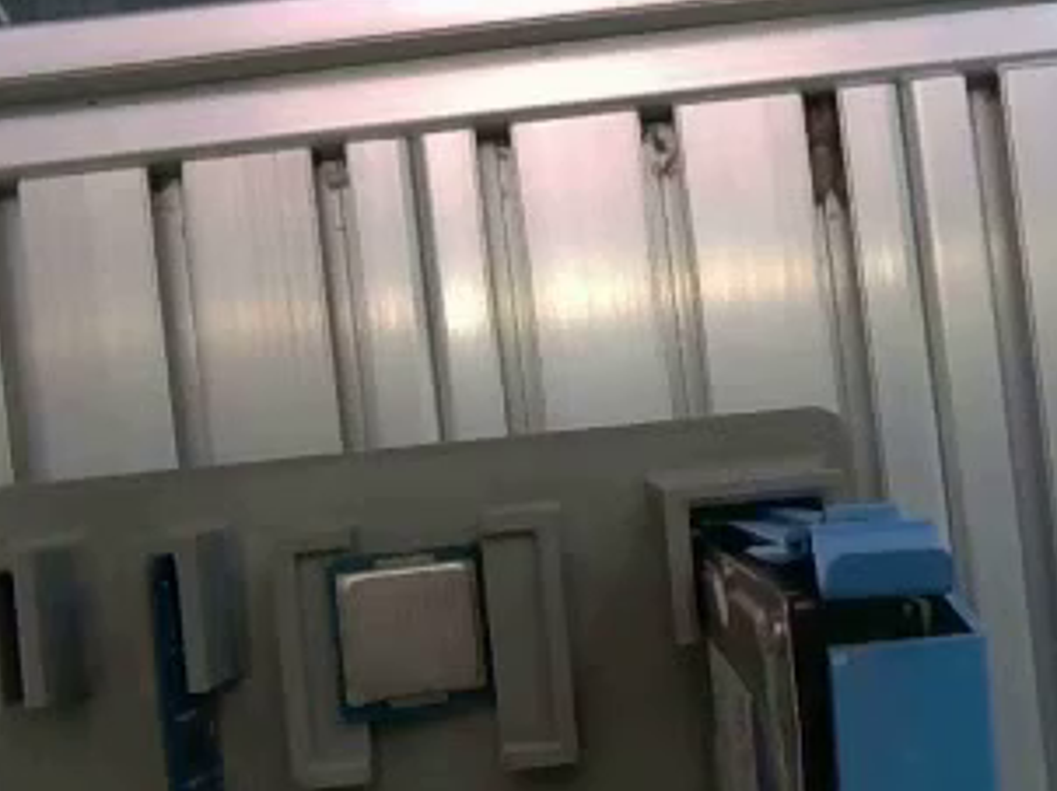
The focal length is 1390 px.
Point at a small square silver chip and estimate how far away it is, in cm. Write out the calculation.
Location: (407, 628)
Edges: (406, 557), (415, 704)
Size in the image = √((415 − 406)² + (704 − 557)²) = 147 px
Real size ≈ 3.3 cm
Depth = focal length × real size / size in the image = 1390 × 3.3 / 147 = 31.2 cm
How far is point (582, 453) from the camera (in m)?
0.33
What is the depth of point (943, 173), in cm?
33.7
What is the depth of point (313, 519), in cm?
32.2
